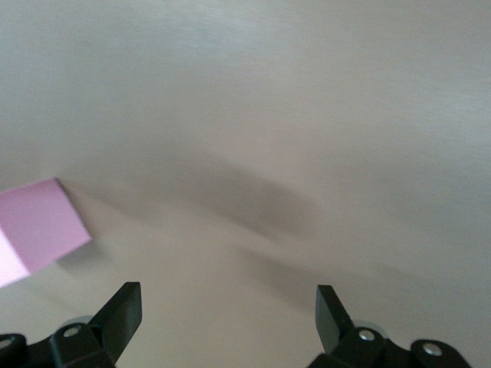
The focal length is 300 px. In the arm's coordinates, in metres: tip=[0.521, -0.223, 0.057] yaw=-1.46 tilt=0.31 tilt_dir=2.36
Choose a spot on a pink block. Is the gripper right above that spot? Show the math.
Pink block: at (41, 226)
Going straight down, the gripper lands at: (254, 247)
Gap right in the picture: about -0.164 m
Gap up in the picture: about 0.015 m
Picture right, in the arm's axes = (cos(yaw), sin(yaw)) = (cos(-1.46), sin(-1.46)) = (0.111, -0.994)
Picture up, in the arm's axes = (-sin(yaw), cos(yaw)) = (0.994, 0.111)
Move = gap right * picture right + gap up * picture up = -0.164 * (0.111, -0.994) + 0.015 * (0.994, 0.111) = (-0.003, 0.165) m
Goal = tip + move = (0.521, -0.223) + (-0.003, 0.165) = (0.518, -0.058) m
Distance to move = sqrt((-0.003)^2 + 0.165^2) = 0.165 m
Lined up (within 0.02 m)? 0.165 >= 0.02, so no
